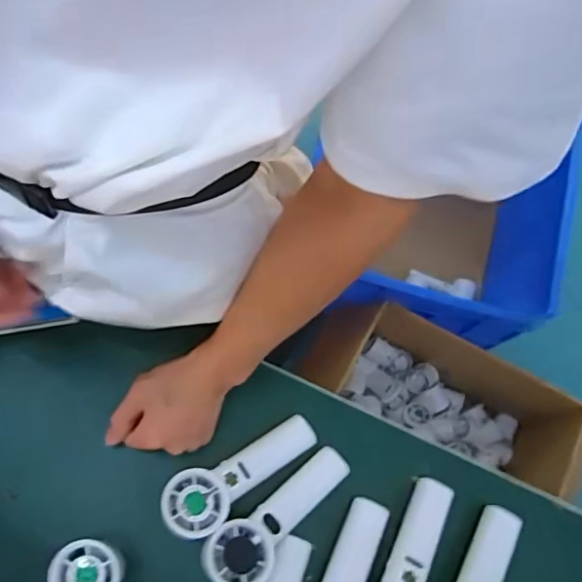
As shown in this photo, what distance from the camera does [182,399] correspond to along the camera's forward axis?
49.3 centimetres

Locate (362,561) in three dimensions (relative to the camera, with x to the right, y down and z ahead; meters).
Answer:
(0.063, 0.244, 0.492)

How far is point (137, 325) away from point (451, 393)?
919 millimetres

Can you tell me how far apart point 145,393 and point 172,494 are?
9.5 centimetres

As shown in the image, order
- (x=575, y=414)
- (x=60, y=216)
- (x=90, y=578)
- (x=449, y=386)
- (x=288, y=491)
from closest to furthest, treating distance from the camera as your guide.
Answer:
(x=60, y=216) < (x=90, y=578) < (x=288, y=491) < (x=575, y=414) < (x=449, y=386)

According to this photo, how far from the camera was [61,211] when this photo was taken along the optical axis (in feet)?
1.23

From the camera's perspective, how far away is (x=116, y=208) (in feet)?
1.04

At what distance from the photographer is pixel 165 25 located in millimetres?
235

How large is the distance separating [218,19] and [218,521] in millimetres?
393

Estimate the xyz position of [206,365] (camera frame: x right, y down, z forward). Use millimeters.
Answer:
(-77, 68, 493)

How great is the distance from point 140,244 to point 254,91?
0.18m

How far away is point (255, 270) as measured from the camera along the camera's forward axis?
17.51 inches

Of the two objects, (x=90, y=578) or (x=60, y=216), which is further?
(x=90, y=578)

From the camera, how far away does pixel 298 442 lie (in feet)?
1.74

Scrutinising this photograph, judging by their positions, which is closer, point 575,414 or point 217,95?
point 217,95

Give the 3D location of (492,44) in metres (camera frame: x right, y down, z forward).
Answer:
(0.072, -0.089, 0.217)

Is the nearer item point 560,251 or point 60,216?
point 60,216

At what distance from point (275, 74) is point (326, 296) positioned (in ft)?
0.65

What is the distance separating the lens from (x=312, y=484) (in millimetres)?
512

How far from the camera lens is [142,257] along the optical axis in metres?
0.41

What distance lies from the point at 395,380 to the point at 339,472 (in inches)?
27.60

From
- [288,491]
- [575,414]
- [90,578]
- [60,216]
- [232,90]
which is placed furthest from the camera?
[575,414]

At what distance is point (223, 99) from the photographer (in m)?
0.26
